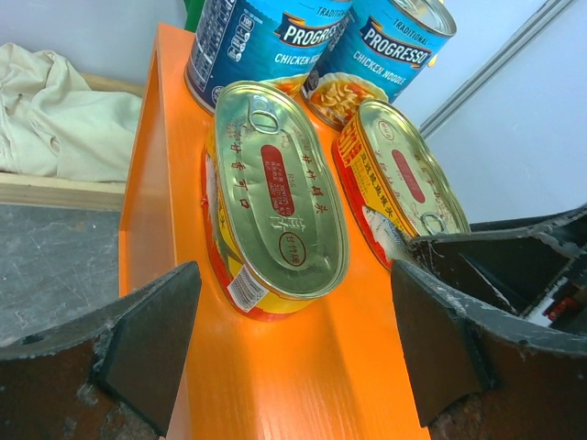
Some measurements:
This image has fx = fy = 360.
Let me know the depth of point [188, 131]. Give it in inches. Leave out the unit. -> 9.3
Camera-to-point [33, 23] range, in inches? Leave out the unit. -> 20.4
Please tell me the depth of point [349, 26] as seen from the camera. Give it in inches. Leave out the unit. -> 10.5
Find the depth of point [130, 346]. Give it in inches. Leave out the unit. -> 3.4
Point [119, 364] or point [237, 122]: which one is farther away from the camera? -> point [237, 122]
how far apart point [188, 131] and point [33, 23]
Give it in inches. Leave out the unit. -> 18.9
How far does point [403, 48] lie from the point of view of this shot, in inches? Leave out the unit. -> 10.4
